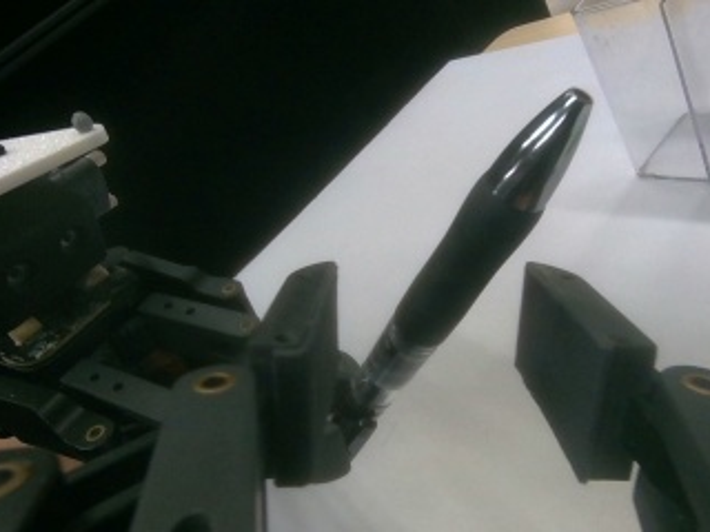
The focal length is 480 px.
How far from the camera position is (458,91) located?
1.675 ft

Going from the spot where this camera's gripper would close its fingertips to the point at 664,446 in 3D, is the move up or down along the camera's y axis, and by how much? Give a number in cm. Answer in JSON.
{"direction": "down", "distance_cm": 1.7}

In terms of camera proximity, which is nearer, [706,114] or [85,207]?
[85,207]

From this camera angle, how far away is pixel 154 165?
108.0cm

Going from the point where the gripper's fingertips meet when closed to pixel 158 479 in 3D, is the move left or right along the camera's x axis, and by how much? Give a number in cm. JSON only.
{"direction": "left", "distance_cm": 3.7}

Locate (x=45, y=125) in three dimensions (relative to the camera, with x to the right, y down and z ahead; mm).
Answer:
(-617, -282, 999)

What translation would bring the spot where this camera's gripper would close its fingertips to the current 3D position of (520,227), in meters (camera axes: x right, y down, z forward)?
(0.012, -0.013, -0.033)

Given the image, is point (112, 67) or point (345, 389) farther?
point (112, 67)

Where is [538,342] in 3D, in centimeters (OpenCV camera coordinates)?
(3.5, 1.5, 9.0)

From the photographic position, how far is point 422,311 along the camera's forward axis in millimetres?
94

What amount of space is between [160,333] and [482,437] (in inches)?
5.56

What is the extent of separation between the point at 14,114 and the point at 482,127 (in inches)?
38.33

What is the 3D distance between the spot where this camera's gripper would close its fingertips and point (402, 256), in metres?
0.243

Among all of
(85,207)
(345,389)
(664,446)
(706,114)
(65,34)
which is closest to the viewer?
(664,446)

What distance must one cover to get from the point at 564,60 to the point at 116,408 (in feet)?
1.426

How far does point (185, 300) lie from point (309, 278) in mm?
100

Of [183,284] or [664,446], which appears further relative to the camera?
[183,284]

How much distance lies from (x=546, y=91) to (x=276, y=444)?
15.92 inches

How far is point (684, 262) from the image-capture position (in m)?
0.208

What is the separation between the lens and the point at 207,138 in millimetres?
1121

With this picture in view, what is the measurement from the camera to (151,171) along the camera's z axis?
1080 millimetres

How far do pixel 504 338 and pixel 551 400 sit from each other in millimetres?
164

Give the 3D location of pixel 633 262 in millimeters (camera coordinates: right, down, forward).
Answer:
(135, -2, 225)

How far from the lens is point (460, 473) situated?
0.678 ft

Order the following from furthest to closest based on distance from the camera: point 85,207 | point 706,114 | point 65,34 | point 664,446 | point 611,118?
point 65,34 → point 611,118 → point 706,114 → point 85,207 → point 664,446

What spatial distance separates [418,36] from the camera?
1.314 meters

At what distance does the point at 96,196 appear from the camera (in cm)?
17.5
